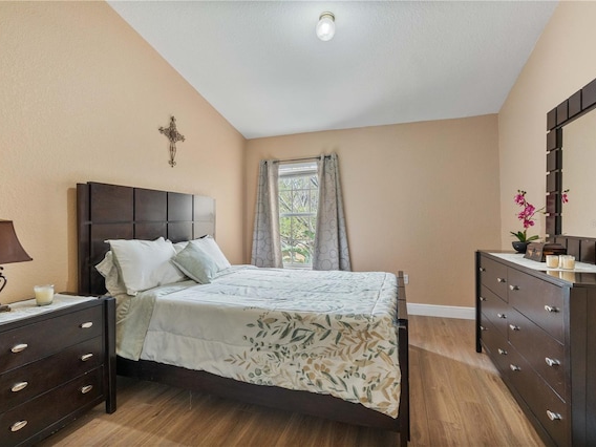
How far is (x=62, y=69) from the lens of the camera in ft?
6.58

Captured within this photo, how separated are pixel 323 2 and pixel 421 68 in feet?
4.01

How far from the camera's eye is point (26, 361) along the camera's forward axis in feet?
4.52

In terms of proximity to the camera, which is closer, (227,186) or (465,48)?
(465,48)

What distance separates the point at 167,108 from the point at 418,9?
239 cm

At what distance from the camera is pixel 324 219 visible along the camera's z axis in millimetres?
4027

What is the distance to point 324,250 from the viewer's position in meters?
4.02

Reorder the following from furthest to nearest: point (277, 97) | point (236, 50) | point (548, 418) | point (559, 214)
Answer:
point (277, 97) → point (236, 50) → point (559, 214) → point (548, 418)

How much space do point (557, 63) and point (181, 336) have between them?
3.31 m

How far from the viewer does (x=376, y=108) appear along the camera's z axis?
351 centimetres

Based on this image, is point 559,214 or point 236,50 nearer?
point 559,214

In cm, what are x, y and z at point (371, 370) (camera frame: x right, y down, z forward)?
(37, 73, 145)

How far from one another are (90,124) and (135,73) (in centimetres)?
71

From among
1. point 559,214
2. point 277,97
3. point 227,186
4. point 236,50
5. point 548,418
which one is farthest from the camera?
point 227,186

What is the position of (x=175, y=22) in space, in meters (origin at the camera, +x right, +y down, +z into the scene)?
(-1.04, -1.70, 2.45)

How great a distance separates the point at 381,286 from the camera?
7.35ft

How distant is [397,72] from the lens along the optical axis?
2.91 m

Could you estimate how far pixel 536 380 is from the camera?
1571 millimetres

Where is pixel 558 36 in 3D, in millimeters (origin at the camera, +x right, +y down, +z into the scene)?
(1914, -1376, 2176)

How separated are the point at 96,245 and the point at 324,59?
2.52 m

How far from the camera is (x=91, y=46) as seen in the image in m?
2.20

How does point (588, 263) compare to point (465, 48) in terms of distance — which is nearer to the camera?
point (588, 263)

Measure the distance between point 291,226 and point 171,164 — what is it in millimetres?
1952
